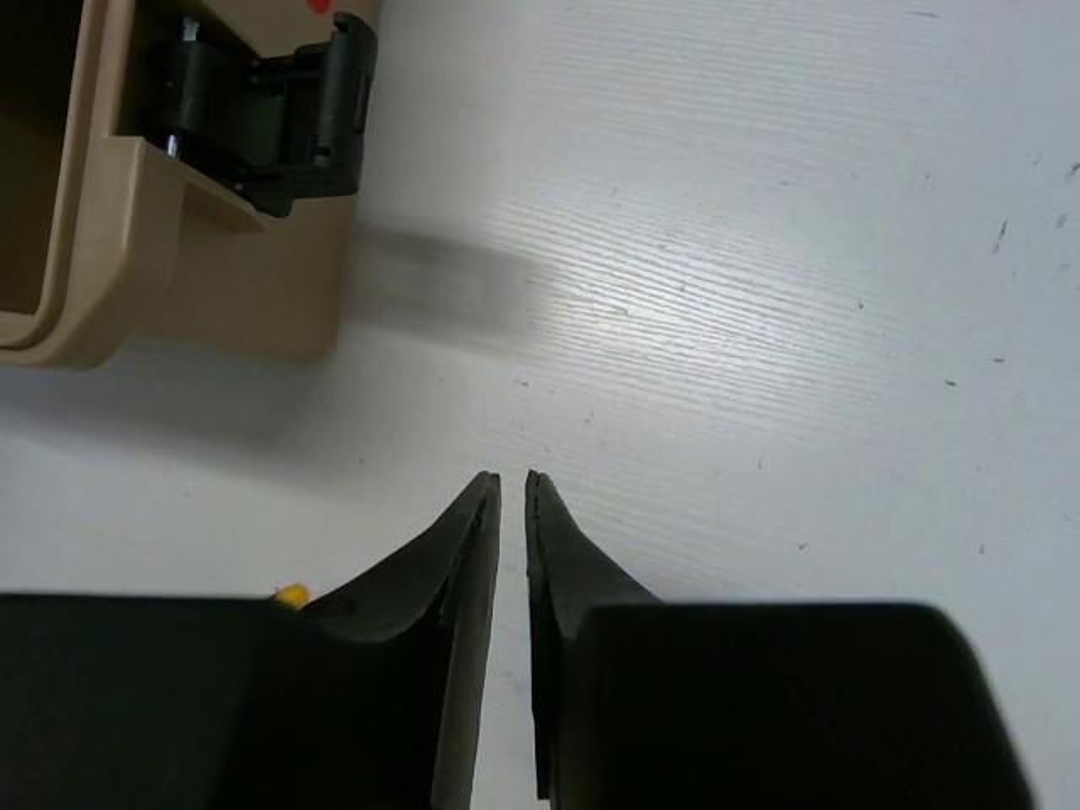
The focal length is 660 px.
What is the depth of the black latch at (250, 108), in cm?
21.6
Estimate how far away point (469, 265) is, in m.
0.348
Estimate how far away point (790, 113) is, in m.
0.316
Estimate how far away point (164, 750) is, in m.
0.034
